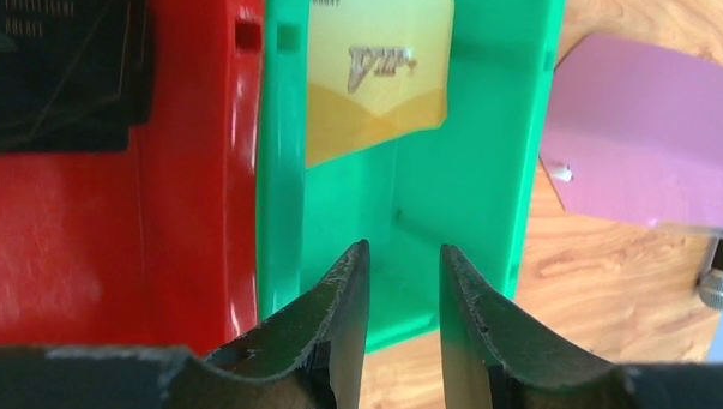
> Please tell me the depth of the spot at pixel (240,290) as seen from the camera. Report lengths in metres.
0.143 metres.
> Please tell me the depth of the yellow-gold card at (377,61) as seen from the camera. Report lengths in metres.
0.194 metres.
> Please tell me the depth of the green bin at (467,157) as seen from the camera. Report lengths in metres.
0.223 metres.
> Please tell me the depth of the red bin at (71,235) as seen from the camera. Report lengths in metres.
0.188 metres.
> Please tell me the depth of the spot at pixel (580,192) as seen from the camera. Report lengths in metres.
0.344 metres.
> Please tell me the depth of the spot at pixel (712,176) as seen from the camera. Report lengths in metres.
0.258 metres.
